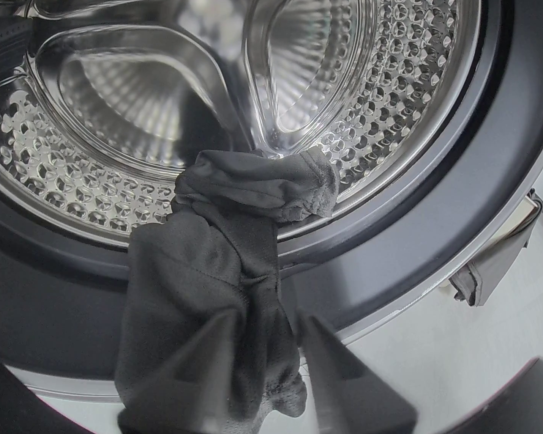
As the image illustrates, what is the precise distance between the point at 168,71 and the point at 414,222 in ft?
1.004

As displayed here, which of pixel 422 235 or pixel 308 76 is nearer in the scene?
pixel 422 235

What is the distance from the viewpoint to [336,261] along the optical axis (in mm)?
130

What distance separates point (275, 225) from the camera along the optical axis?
0.139m

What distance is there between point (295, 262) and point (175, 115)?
25.8 cm

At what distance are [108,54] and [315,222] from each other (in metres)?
0.306

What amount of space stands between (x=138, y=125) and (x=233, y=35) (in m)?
0.182

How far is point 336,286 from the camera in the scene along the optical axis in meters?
0.118

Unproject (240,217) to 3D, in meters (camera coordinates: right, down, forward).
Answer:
(-0.022, 0.001, 0.138)

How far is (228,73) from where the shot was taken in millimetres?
218

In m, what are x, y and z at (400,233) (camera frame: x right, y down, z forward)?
(0.089, 0.012, 0.123)

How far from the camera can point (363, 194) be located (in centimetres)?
15.2

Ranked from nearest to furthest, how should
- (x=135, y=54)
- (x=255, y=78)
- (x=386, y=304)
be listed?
(x=386, y=304) → (x=135, y=54) → (x=255, y=78)

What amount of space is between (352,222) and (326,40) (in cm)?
27.5

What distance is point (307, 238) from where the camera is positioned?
0.143 metres

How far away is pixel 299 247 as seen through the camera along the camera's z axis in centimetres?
14.0

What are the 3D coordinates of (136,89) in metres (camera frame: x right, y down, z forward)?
(-0.176, -0.166, 0.196)

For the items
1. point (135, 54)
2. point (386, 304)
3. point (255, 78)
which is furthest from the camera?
point (255, 78)

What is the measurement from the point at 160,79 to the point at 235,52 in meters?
0.104

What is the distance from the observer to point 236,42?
0.627ft

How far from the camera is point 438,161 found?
0.116m

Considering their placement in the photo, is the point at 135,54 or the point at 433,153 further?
the point at 135,54

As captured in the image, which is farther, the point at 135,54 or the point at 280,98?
the point at 280,98
